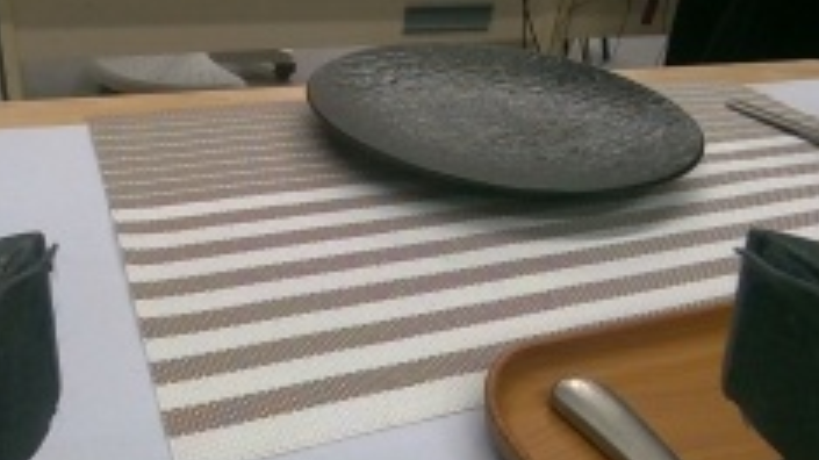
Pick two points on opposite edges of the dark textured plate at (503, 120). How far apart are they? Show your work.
Physical span ≈ 20.1 cm
Edges: (308, 82), (702, 154)
Span in pixels = √((702 - 308)² + (154 - 82)²) = 401 px
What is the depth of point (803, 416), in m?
0.08
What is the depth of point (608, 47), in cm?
181.0
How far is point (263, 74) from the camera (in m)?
2.21
